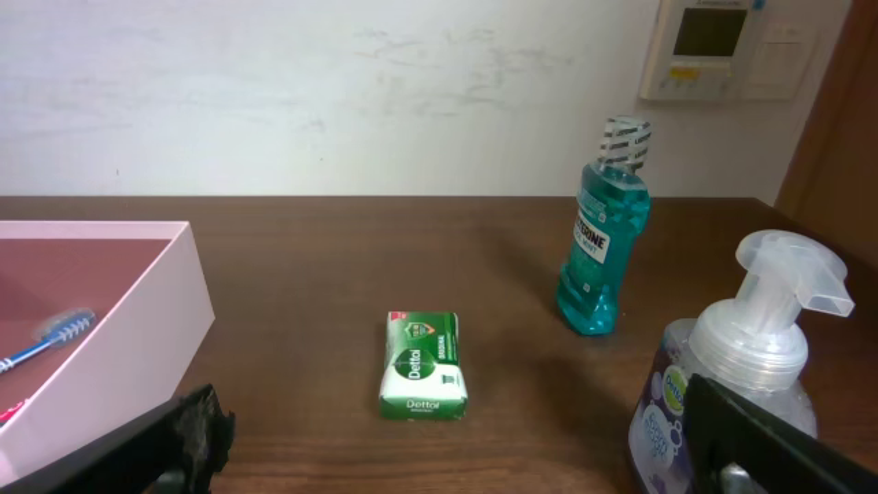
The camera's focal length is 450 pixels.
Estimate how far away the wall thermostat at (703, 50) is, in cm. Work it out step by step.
Physical size ≈ 13.7 cm
Endpoints: (649, 50), (752, 50)
Size in pixels = 752 - 649 = 103 px
Depth = focal length · physical size / size in pixels = 450 · 13.7 / 103 = 59.9 cm
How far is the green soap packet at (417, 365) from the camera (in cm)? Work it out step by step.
Physical size ≈ 4.9 cm
Endpoints: (386, 365), (458, 365)
Size in pixels = 458 - 386 = 72 px
Depth = focal length · physical size / size in pixels = 450 · 4.9 / 72 = 30.6 cm
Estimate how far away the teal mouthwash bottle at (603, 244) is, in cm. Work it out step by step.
Physical size ≈ 17.5 cm
Endpoints: (585, 333), (631, 118)
Size in pixels = √((631 - 585)² + (333 - 118)²) = 220 px
Depth = focal length · physical size / size in pixels = 450 · 17.5 / 220 = 35.8 cm
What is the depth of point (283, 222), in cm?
54.6
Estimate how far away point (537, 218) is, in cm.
58.4
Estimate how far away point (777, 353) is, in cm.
18.7
